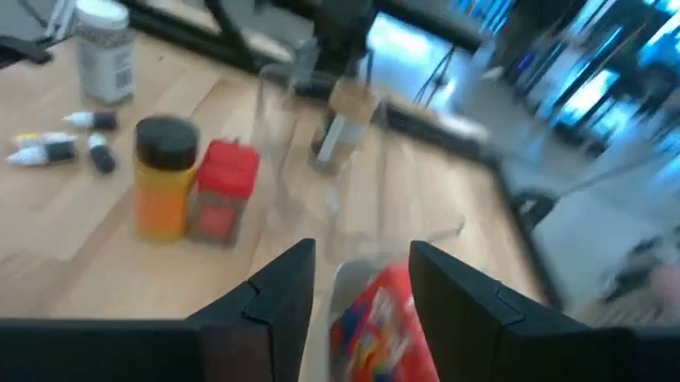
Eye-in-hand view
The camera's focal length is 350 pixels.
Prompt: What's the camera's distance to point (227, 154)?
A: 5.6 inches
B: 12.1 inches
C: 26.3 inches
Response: B

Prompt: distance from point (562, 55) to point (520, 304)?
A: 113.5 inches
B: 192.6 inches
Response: B

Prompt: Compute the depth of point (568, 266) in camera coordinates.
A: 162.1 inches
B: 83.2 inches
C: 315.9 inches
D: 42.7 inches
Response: B

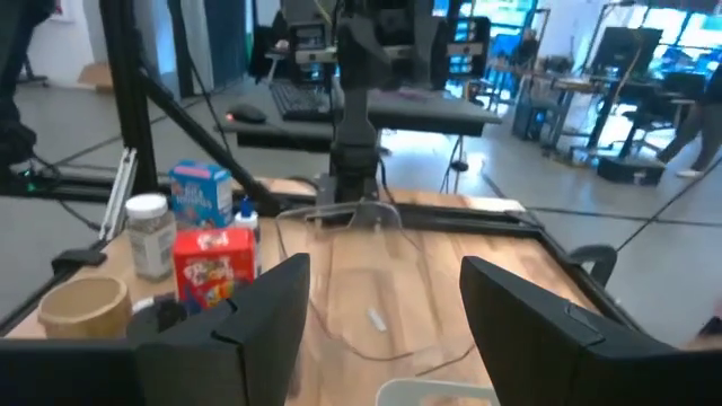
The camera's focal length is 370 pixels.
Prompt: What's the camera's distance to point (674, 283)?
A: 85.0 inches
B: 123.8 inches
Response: A

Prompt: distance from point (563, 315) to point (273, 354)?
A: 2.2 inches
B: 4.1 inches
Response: A

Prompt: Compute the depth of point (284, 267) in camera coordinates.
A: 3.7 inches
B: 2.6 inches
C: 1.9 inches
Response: A

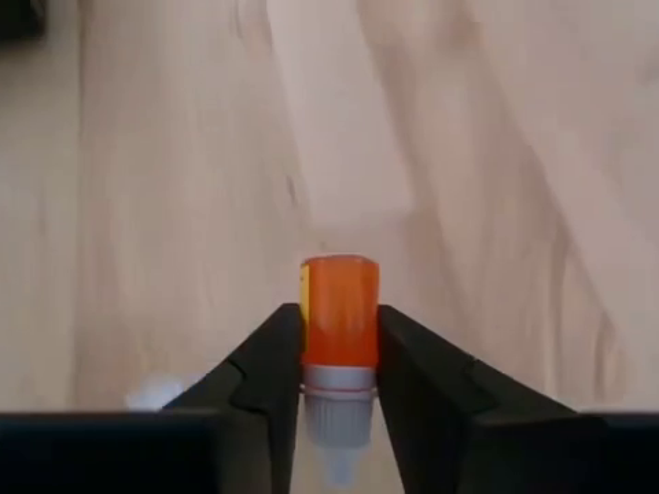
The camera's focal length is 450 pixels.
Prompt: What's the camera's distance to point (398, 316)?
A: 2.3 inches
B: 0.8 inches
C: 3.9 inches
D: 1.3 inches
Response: C

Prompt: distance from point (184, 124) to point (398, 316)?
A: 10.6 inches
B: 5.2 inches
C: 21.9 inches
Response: B

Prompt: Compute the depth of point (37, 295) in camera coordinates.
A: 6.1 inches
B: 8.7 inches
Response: A

